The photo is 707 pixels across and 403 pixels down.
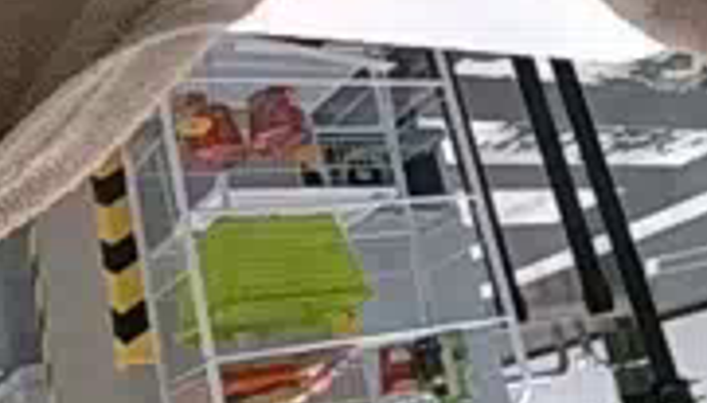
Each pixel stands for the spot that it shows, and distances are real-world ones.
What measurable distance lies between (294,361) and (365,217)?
76.4 cm

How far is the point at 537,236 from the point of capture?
18.578 feet

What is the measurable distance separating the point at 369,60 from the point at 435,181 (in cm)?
72.4

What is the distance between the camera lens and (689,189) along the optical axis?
17.401 ft

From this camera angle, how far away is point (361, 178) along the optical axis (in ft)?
8.372

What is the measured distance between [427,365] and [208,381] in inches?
22.21

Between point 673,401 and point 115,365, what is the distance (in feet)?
4.415

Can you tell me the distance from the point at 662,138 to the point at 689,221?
8.201 feet

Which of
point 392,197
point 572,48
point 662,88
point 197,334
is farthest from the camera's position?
point 662,88

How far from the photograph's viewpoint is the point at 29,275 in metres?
3.951

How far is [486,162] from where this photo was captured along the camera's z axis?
391.6 cm

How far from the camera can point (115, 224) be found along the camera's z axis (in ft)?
7.214

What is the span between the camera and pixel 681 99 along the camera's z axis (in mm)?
3688

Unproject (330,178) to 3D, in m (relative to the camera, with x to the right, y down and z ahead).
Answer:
(-0.079, -0.068, 2.567)

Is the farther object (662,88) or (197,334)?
(662,88)

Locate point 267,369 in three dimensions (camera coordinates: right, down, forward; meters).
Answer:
(-0.160, 0.307, 1.532)

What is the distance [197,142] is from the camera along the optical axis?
5.635 ft

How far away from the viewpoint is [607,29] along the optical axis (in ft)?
2.655

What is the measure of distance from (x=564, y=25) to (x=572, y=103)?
1.459 metres

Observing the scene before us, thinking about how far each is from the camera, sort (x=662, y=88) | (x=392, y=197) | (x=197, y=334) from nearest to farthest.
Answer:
(x=197, y=334)
(x=392, y=197)
(x=662, y=88)

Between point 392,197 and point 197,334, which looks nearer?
point 197,334

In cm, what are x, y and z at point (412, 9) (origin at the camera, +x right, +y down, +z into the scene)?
(4.3, -14.9, 68.3)
